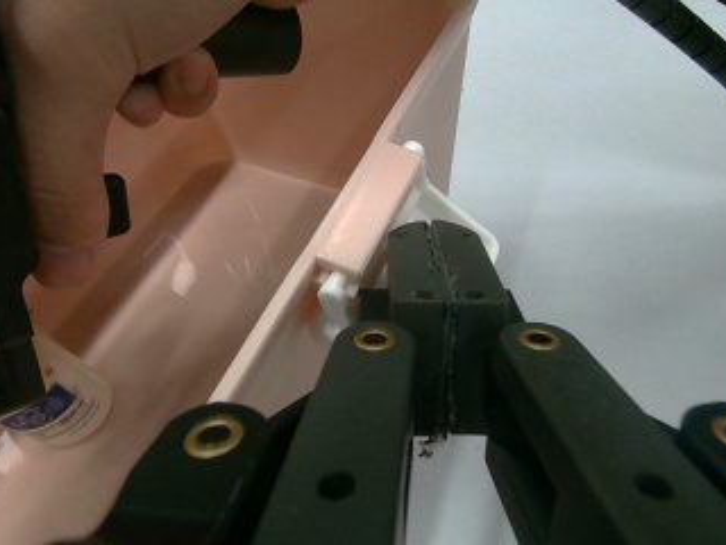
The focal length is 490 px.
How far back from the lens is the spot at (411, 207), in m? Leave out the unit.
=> 0.101
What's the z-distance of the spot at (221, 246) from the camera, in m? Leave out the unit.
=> 0.253
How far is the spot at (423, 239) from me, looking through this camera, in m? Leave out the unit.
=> 0.100
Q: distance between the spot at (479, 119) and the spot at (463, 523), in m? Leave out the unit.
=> 0.223
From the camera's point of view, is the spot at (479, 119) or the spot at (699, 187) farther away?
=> spot at (479, 119)
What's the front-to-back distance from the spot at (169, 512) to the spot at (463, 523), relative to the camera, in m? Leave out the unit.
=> 0.127
